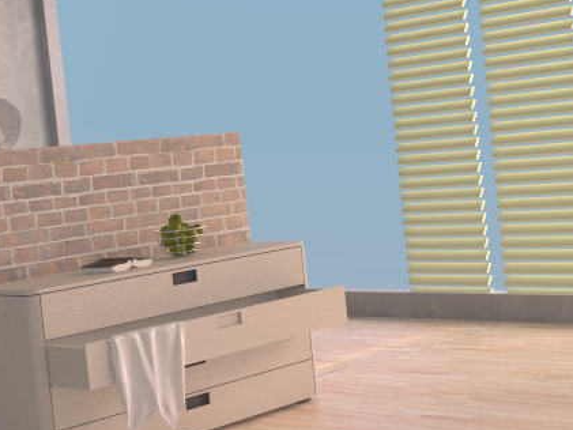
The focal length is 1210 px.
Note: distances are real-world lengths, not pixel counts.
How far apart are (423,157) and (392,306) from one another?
2.78 ft

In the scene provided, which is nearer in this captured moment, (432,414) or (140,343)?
(140,343)

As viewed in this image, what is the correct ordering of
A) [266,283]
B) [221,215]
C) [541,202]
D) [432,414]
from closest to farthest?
1. [432,414]
2. [266,283]
3. [221,215]
4. [541,202]

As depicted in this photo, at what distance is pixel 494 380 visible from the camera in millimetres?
4633

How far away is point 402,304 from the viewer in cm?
648

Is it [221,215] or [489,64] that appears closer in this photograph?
[221,215]

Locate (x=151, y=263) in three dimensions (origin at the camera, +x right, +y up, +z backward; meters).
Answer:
(-0.47, -0.17, -4.38)

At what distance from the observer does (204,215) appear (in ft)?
16.1

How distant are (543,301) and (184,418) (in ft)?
7.39

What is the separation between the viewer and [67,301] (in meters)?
3.93

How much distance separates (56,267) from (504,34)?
2.56 meters

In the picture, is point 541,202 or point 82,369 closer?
point 82,369

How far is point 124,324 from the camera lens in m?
4.25

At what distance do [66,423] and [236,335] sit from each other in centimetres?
61

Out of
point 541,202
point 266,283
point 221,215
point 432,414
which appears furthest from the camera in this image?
point 541,202

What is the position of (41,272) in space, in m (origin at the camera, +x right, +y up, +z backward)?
(-0.85, -0.20, -4.40)

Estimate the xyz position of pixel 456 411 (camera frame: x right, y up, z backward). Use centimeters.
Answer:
(59, -69, -420)

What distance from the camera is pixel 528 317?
19.3ft

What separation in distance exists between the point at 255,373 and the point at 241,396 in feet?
0.33

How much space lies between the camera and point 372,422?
4194 mm

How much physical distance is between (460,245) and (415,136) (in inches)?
24.6

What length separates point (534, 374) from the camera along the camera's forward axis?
4645mm

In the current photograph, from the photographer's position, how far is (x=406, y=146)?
6.38 meters
